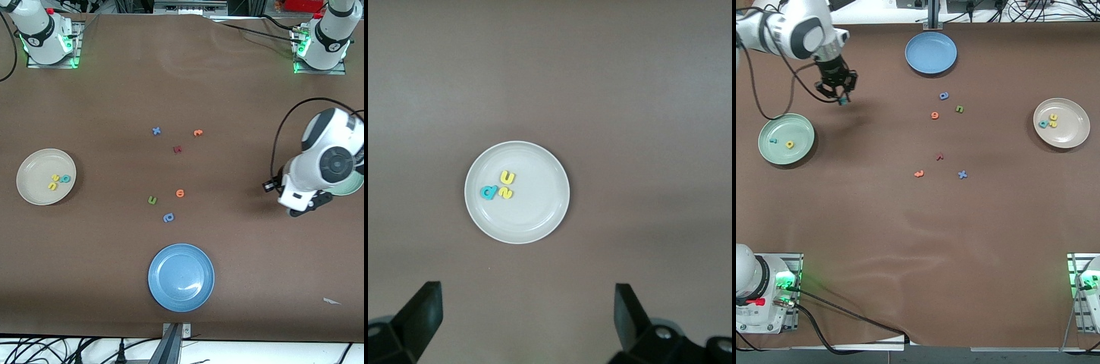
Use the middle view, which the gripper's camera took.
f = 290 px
In this image, the depth of the surface at 696,319 is roughly 62.3 cm.
From the lens, the filled beige plate at 533,224 is about 58.2 cm away.
The distance between the lens and the surface at 528,281 is 60.9 cm.
